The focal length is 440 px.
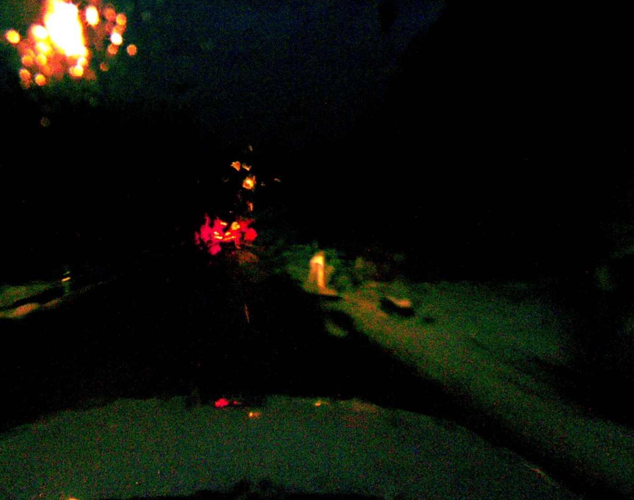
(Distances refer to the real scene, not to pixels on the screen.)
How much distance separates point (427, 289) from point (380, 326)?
4.53 metres

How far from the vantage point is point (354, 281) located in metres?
14.3

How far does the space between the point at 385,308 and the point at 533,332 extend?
2449 millimetres

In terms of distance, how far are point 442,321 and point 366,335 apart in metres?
1.41

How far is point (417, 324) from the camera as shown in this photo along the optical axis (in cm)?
729

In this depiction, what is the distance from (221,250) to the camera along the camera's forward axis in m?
36.2

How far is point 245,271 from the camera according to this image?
16.6 meters

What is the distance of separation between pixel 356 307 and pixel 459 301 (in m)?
1.97

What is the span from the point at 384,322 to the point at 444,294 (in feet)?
9.70

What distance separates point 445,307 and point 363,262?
4.92m

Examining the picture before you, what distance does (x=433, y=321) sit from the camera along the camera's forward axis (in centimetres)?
756

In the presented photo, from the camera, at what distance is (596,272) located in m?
4.12

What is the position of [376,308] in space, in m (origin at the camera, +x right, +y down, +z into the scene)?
(1.08, 1.08, 8.70)

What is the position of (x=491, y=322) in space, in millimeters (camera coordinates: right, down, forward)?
(2496, 1045, 7161)

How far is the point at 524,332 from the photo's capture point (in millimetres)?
6491

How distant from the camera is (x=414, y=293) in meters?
10.3

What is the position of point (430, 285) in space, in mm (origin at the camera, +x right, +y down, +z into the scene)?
(2690, 851, 11533)

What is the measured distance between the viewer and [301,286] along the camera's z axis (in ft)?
40.5
